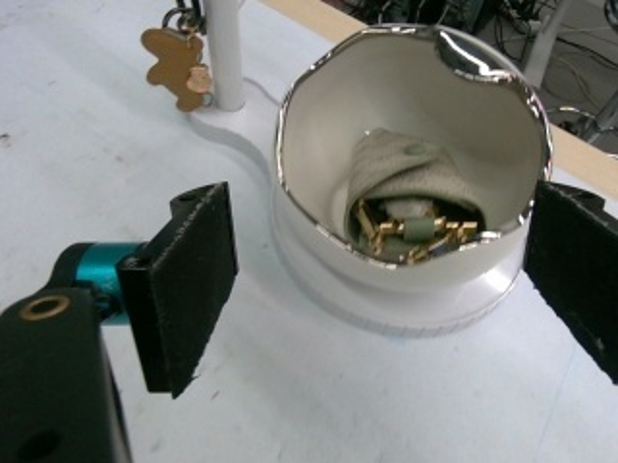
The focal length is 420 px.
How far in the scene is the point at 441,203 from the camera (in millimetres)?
173

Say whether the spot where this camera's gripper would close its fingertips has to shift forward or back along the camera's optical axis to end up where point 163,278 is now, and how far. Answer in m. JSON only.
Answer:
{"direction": "back", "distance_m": 0.036}

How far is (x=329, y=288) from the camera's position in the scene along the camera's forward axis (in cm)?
22.8

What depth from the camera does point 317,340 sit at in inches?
8.88

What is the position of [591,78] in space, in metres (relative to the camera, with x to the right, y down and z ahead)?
(1.027, -0.558, 1.426)

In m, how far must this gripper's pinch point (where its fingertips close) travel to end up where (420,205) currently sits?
0.07

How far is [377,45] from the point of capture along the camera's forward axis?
0.707 ft

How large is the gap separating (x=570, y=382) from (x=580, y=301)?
6.94 inches

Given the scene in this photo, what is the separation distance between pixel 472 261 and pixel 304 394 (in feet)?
0.35

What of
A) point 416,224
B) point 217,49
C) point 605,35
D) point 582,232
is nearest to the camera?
point 582,232

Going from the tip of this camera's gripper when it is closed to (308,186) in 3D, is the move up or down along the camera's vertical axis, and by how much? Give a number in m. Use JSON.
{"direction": "up", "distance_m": 0.031}

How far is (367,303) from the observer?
8.85 inches

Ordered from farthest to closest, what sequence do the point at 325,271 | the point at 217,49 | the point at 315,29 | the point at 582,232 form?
the point at 315,29, the point at 217,49, the point at 325,271, the point at 582,232

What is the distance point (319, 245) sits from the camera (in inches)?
7.63

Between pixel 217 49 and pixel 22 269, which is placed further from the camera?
pixel 217 49

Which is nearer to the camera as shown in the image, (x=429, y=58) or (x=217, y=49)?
(x=429, y=58)

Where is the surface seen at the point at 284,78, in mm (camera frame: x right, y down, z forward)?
(-19, -124, 341)

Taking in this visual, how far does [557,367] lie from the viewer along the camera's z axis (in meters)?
0.23

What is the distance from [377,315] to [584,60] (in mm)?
1751

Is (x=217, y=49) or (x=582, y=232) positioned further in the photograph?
(x=217, y=49)

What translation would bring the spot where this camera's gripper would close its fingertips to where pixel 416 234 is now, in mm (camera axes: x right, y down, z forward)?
(25, -5, 57)

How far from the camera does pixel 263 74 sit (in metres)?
0.34

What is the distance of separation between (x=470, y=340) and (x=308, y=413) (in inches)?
3.90

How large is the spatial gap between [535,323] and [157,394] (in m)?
0.21

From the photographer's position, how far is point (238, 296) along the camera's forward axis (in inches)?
9.30

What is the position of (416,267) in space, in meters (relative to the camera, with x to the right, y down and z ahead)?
(0.044, 0.015, 0.169)
